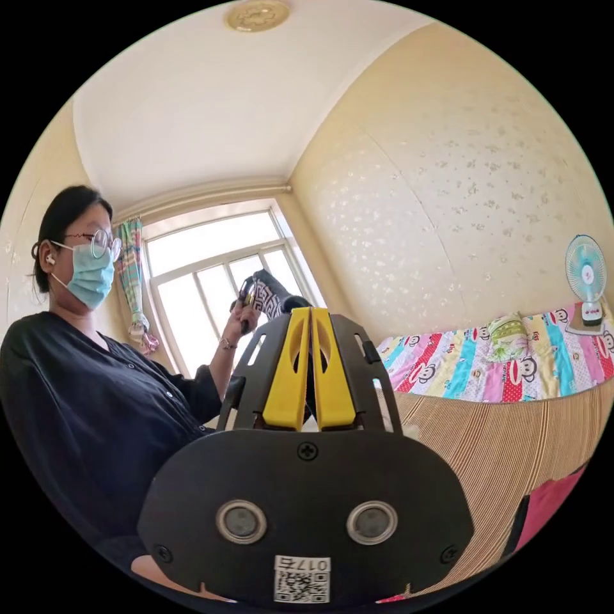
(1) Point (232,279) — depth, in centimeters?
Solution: That's 208.1 centimeters.
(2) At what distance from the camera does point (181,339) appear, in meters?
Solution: Estimated at 1.715 meters.
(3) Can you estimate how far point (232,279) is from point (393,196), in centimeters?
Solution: Around 195.6 centimeters.
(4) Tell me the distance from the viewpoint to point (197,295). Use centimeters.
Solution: Roughly 187.9 centimeters from the viewpoint.
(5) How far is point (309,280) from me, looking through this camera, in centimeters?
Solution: That's 234.8 centimeters.
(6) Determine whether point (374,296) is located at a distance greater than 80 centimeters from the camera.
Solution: Yes
